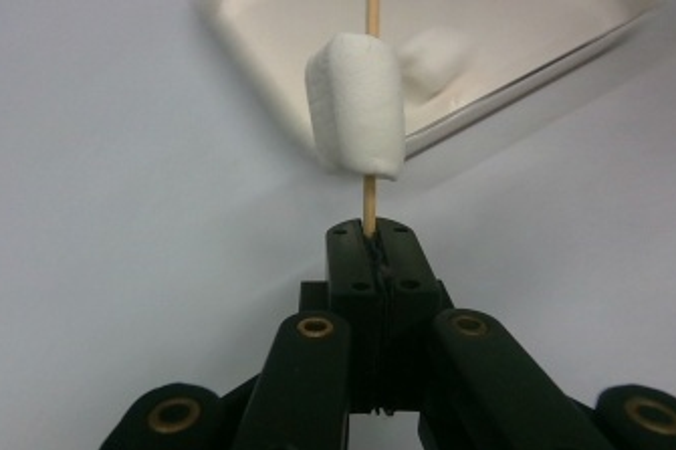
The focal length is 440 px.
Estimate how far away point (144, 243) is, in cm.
15.8
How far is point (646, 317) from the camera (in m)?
0.123
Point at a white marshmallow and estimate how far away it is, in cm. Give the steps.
Pixel: (352, 69)
Edges: (349, 34), (361, 171)
Apparent size = √((361 − 349)² + (171 − 34)²) = 138 px
Actual size ≈ 2.9 cm
Depth = focal length × actual size ÷ apparent size = 440 × 2.9 ÷ 138 = 9.2 cm
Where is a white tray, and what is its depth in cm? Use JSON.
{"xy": [533, 37], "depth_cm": 17.5}
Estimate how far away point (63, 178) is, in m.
0.178
